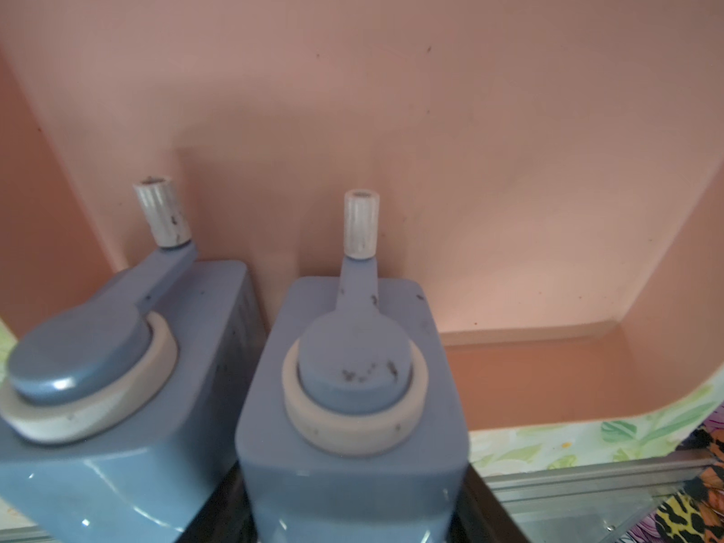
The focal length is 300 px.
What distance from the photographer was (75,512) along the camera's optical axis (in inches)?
2.84

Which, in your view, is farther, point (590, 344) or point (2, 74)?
point (590, 344)

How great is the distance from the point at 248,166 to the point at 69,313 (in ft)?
0.218

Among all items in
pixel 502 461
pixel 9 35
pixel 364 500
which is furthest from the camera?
pixel 502 461

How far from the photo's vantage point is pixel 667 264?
0.151m

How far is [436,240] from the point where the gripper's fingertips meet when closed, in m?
0.085

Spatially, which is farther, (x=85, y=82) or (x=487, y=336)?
(x=487, y=336)

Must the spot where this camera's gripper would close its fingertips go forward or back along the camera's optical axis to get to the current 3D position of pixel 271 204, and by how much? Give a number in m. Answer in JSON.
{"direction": "forward", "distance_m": 0.023}

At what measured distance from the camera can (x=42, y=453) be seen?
0.064m

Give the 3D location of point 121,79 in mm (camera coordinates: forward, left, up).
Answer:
(91, 73, 54)

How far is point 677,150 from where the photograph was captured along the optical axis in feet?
0.408

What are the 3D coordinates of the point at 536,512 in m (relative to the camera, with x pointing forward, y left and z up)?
(0.322, -0.185, -0.240)

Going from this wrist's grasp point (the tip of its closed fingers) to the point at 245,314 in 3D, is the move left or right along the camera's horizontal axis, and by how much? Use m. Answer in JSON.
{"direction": "left", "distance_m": 0.041}

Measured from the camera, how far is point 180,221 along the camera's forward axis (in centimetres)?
10.0

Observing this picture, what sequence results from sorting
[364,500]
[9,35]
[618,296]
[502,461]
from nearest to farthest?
[364,500] < [9,35] < [618,296] < [502,461]

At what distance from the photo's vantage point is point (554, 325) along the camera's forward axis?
6.70 inches

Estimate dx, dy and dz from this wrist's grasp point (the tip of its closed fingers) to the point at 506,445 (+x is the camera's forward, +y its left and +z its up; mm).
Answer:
(146, -116, -73)

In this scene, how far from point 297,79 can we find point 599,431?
30.7 cm

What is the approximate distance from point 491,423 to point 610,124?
0.128m

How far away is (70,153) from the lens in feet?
0.325

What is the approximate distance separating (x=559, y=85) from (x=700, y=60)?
47 mm

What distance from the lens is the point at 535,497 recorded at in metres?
0.300

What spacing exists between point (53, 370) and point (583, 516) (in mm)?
479

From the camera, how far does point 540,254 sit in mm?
143

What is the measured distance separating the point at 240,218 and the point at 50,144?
0.062m

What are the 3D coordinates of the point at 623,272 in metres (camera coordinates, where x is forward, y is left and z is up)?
(0.155, -0.128, -0.001)

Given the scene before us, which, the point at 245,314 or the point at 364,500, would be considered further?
the point at 245,314
